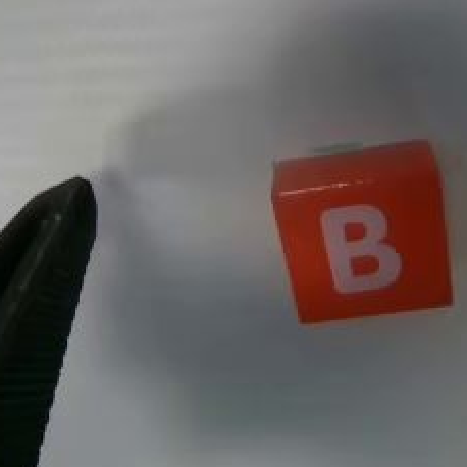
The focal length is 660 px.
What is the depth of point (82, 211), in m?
0.121
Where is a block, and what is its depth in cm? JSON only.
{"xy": [353, 198], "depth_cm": 11.5}
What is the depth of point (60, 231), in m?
0.106
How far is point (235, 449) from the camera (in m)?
0.163
